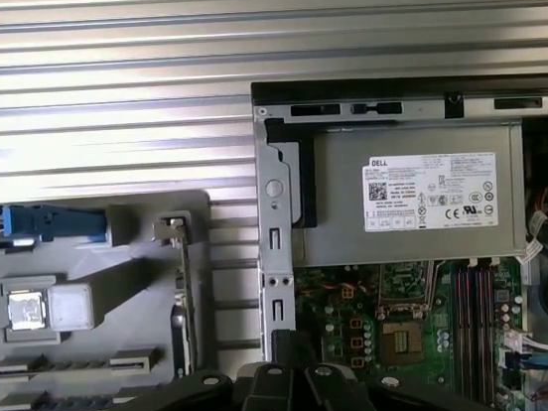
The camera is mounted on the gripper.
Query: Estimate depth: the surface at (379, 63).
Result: That's 0.382 m.
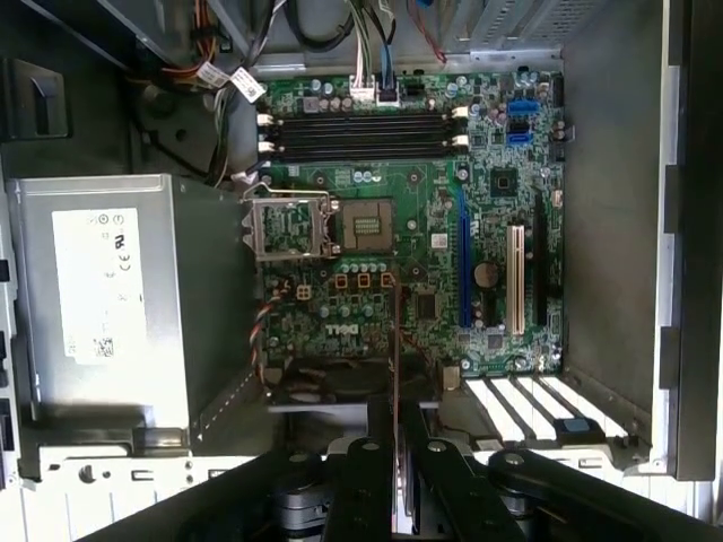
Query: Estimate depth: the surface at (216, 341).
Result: That's 0.270 m.
